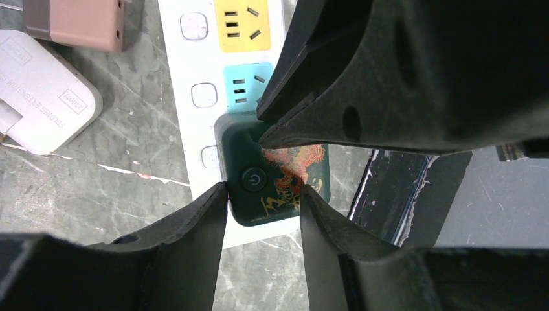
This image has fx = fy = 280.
Question: The white adapter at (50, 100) is not as close as the dark green cube-shaped plug to which side edge of the photo, left or right?
Answer: right

Question: If the white adapter were pushed toward the left edge of the photo, would it get horizontally farther from the dark green cube-shaped plug?
Answer: yes

